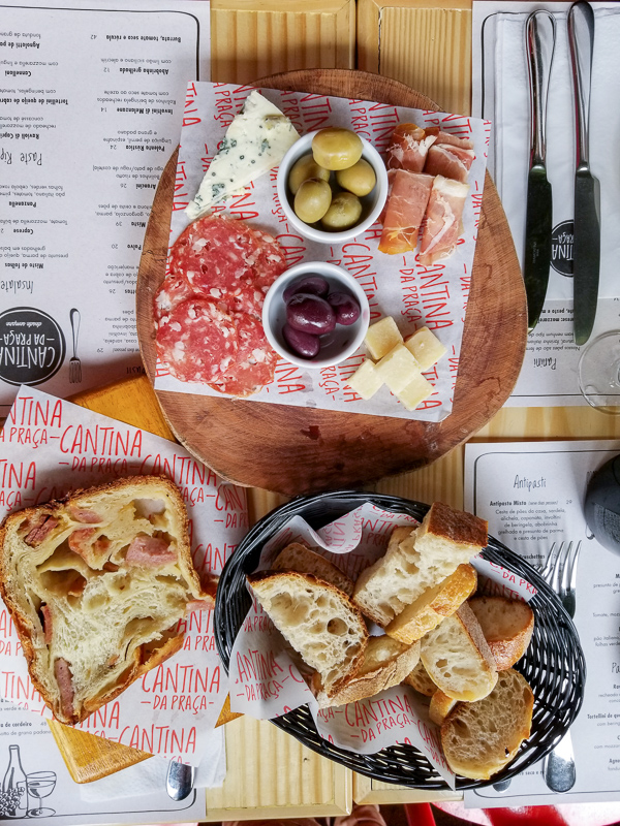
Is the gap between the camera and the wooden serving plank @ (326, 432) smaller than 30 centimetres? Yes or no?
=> no
